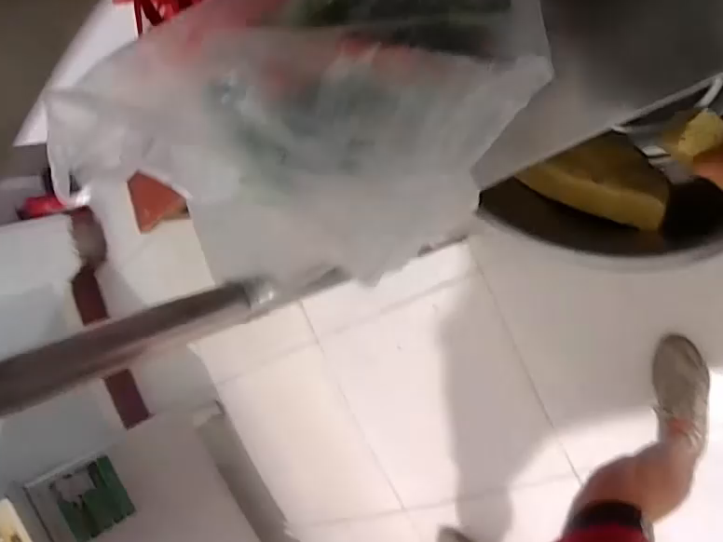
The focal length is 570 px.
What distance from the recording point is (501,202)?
0.855 meters

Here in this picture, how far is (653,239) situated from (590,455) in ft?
2.014

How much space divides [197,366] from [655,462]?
142.0 centimetres

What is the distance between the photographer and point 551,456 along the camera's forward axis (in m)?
1.164

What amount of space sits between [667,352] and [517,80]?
0.807 m

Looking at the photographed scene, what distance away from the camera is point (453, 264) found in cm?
116.8

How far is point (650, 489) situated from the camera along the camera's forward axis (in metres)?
0.606

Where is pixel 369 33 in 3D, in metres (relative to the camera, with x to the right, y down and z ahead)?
(-0.002, -0.153, 0.355)

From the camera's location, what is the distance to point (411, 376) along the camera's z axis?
4.258 feet

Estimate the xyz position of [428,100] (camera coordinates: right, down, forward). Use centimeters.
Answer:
(3.8, -10.5, 34.3)

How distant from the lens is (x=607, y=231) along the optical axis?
0.752m

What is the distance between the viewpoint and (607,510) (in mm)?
578

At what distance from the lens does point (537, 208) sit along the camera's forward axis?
811mm

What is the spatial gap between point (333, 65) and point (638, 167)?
54.9cm

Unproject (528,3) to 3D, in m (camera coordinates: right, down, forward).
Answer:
(0.109, -0.192, 0.366)

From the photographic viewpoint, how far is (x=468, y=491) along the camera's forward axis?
129.9 cm
